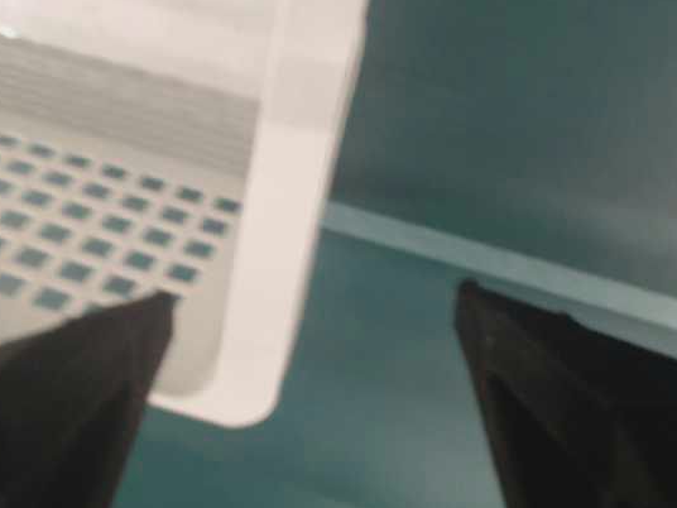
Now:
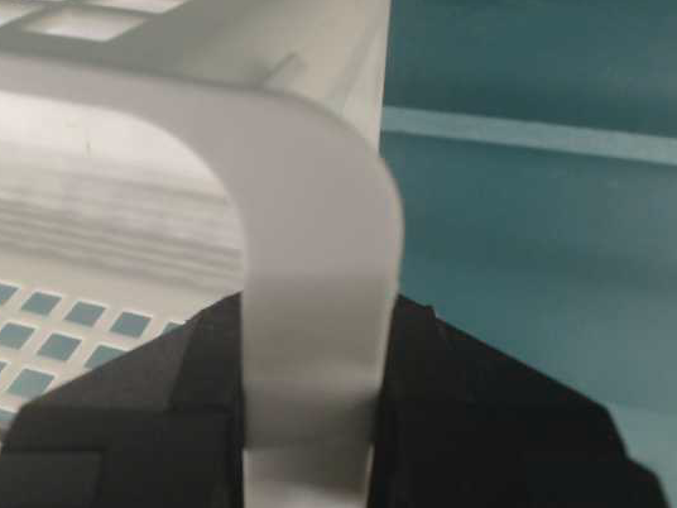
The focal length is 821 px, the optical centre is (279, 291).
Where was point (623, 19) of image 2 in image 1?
[506, 124]
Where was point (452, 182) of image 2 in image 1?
hidden
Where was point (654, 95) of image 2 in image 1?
[531, 213]
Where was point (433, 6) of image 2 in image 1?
hidden
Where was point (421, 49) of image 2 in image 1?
hidden
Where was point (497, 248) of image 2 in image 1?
[341, 354]
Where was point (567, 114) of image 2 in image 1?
[433, 219]
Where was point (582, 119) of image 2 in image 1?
[449, 227]
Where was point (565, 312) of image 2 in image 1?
[409, 432]
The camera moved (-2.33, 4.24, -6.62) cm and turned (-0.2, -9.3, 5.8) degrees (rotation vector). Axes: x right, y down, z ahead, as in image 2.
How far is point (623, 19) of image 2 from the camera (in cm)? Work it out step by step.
Match in image 1: (506, 124)
Lens distortion: small
Corrected for the turn = (506, 124) rotated by (0.2, 9.3, -5.8) degrees = (638, 81)
Disparity in y = 81 - 19 = 62 px
Pixels from centre = 81 - 291 = -210 px
Depth = (focal length * move down - pixels from centre * move ahead) / disparity = (821 * 4.24 - (-210) * (-6.62)) / 62 = (3481.04 - 1390.2) / 62 = 2090.84 / 62 = 33.7 cm
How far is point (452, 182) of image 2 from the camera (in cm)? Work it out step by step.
Match in image 1: hidden, so can't triangulate
Depth ≈ 40.6 cm
